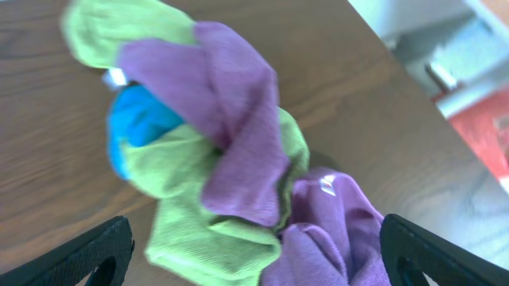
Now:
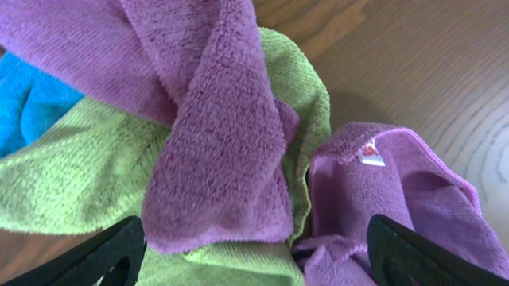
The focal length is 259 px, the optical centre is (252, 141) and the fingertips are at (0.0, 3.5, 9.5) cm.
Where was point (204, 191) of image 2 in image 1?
[241, 179]
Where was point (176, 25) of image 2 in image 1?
[239, 99]
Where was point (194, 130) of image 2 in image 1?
[242, 149]
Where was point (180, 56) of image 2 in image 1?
[239, 114]
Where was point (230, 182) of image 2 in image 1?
[255, 178]
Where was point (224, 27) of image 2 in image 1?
[262, 104]
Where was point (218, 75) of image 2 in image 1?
[257, 126]
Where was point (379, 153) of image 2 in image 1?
[333, 189]
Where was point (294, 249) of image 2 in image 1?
[277, 234]
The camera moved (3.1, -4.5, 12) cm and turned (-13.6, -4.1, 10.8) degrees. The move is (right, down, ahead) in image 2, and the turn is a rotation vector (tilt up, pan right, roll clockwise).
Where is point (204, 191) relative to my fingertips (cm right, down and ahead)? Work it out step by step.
Same point in image 1: (241, 179)
Lens distortion: small
Corrected for the turn = (241, 179) rotated by (13.6, 4.1, -10.8) degrees = (261, 117)
Shift in y = 117 − 191 = -74 px
Pixels from centre = 117 − 141 = -24 px
Depth = (focal length × move down − pixels from centre × move ahead) / shift = (259 × (-4.5) − (-24) × 12) / (-74) = (-1165.5 − (-288)) / (-74) = -877.5 / (-74) = 11.9 cm
Right of the camera = (x − centre x) × depth / focal length = (204 − 252) × 11.9 / 259 = -2.2 cm
Down from the camera = (y − centre y) × depth / focal length = (191 − 141) × 11.9 / 259 = 2.3 cm
From the fingertips = (right, down, depth) − fingertips = (-2.2, 2.3, 11.9) − (0.0, 3.5, 9.5) = (-2.2, -1.2, 2.4) cm
Between the fingers? no
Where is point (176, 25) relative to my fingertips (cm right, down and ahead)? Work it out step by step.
Same point in image 1: (239, 99)
Lens distortion: small
Corrected for the turn = (239, 99) rotated by (13.6, 4.1, -10.8) degrees = (243, 34)
Shift in x = 243 − 176 = 67 px
Pixels from centre = 243 − 252 = -9 px
Depth = (focal length × move right − pixels from centre × move ahead) / shift = (259 × 3.1 − (-9) × 12) / 67 = (802.9 − (-108)) / 67 = 910.9 / 67 = 13.6 cm
Right of the camera = (x − centre x) × depth / focal length = (176 − 252) × 13.6 / 259 = -4.0 cm
Down from the camera = (y − centre y) × depth / focal length = (25 − 141) × 13.6 / 259 = -6.1 cm
From the fingertips = (right, down, depth) − fingertips = (-4.0, -6.1, 13.6) − (0.0, 3.5, 9.5) = (-4.0, -9.6, 4.1) cm
Between the fingers? no
